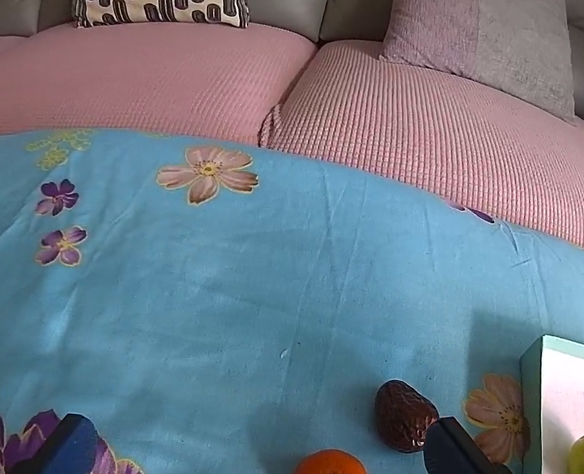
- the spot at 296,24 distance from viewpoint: 81.4 cm
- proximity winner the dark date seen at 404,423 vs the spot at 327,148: The dark date seen at 404,423
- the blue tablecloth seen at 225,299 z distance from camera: 25.5 cm
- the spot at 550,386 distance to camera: 23.3 cm
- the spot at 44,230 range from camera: 27.4 cm
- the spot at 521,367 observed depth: 24.4 cm
